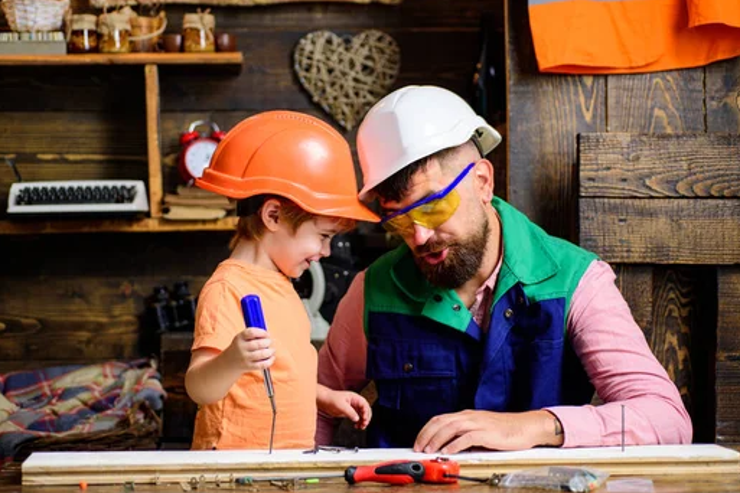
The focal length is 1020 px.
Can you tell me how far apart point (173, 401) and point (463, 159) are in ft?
6.80

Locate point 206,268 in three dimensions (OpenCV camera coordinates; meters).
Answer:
(-0.74, 0.10, 4.63)

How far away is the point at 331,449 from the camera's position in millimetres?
1878

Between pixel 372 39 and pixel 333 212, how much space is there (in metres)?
2.46

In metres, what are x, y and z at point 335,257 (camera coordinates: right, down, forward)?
(-0.14, 0.04, 4.17)

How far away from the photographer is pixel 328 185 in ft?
7.28

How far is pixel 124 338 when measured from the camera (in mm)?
4637

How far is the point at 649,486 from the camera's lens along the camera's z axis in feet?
5.41

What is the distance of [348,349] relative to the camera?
8.59 feet

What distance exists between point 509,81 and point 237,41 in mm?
1843

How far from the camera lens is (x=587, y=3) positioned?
2956 mm

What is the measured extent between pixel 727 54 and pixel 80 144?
283 centimetres

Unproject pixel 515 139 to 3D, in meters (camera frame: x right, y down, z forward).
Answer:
(0.44, -0.32, 3.09)

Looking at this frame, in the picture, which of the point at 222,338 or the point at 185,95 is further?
the point at 185,95

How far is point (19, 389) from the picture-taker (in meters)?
4.21

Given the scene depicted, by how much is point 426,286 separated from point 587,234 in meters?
0.66

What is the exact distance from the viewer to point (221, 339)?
6.64ft

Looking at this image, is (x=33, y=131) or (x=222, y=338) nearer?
(x=222, y=338)

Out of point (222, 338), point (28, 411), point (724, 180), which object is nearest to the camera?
point (222, 338)

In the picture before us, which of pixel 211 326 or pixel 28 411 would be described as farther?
pixel 28 411

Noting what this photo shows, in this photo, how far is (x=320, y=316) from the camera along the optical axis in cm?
412

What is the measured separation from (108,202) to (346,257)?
990 mm

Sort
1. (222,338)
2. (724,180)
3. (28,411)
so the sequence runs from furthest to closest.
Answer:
(28,411) → (724,180) → (222,338)
